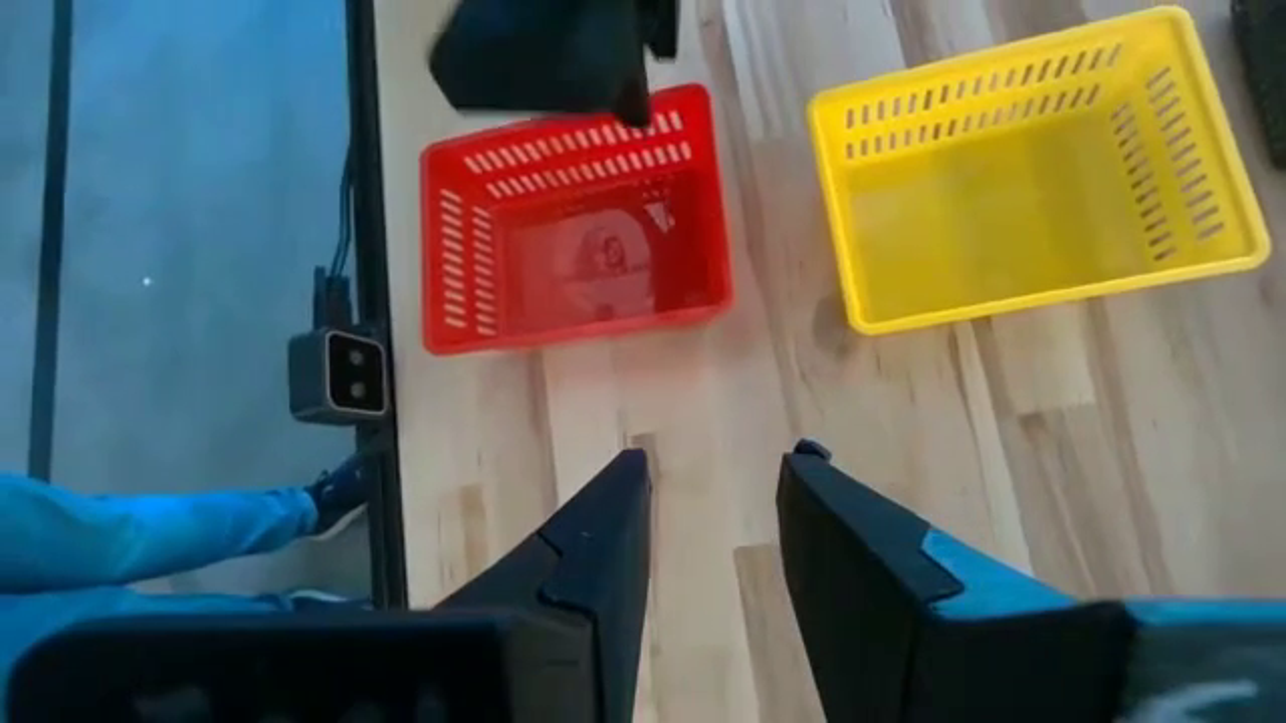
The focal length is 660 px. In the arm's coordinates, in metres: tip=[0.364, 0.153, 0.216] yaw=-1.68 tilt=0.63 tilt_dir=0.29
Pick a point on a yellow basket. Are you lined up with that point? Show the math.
Yellow basket: pixel (1037, 183)
Going straight down, the gripper lands at: (801, 498)
Gap right in the image ≈ 0.118 m
Gap up in the image ≈ 0.149 m
Image right, in the arm's axes = (cos(yaw), sin(yaw)) = (cos(-1.68), sin(-1.68)) = (-0.109, -0.994)
Image up, in the arm's axes = (-sin(yaw), cos(yaw)) = (0.994, -0.109)
Move = gap right · image right + gap up · image up = 0.118 · (-0.109, -0.994) + 0.149 · (0.994, -0.109) = (0.135, -0.134) m
Target = tip + move = (0.364, 0.153) + (0.135, -0.134) = (0.499, 0.019) m
Length of the move = √(0.135² + (-0.134)²) = 0.190 m
Lined up (within 0.02 m)? 0.190 ≥ 0.02, so no
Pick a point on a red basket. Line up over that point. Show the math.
Red basket: pixel (573, 201)
Going straight down, the gripper lands at: (801, 498)
Gap right in the image ≈ -0.116 m
Gap up in the image ≈ 0.161 m
Image right, in the arm's axes = (cos(yaw), sin(yaw)) = (cos(-1.68), sin(-1.68)) = (-0.109, -0.994)
Image up, in the arm's axes = (-sin(yaw), cos(yaw)) = (0.994, -0.109)
Move = gap right · image right + gap up · image up = -0.116 · (-0.109, -0.994) + 0.161 · (0.994, -0.109) = (0.173, 0.098) m
Target = tip + move = (0.364, 0.153) + (0.173, 0.098) = (0.537, 0.251) m
Length of the move = √(0.173² + 0.098²) = 0.199 m
Lined up before the move (within 0.02 m)? 0.199 ≥ 0.02, so no
